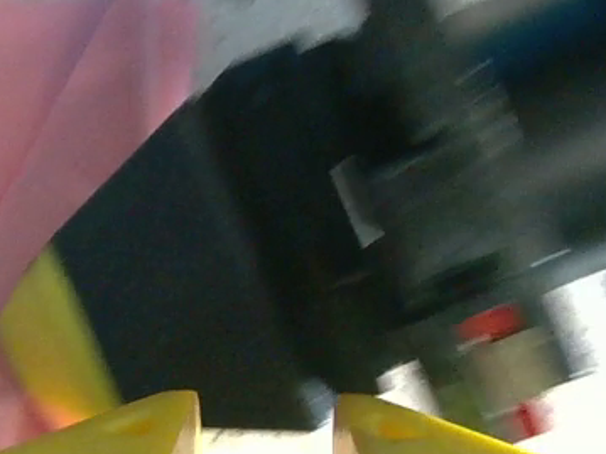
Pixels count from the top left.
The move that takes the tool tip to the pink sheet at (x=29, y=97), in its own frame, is 0.06m left, 0.02m up and 0.10m forward.
